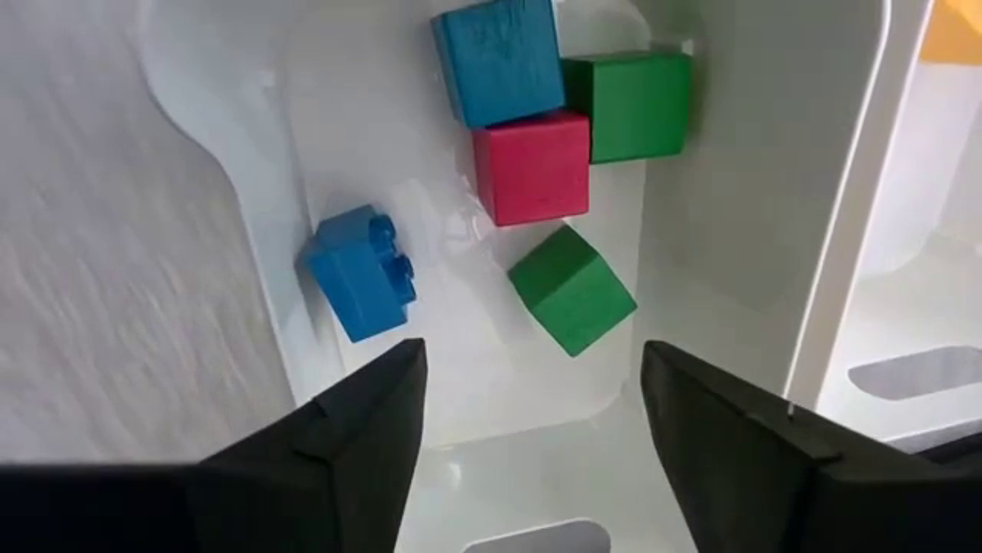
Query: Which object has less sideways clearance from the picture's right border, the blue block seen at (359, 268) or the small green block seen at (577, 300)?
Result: The small green block
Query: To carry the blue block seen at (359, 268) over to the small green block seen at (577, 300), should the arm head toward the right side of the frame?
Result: Yes
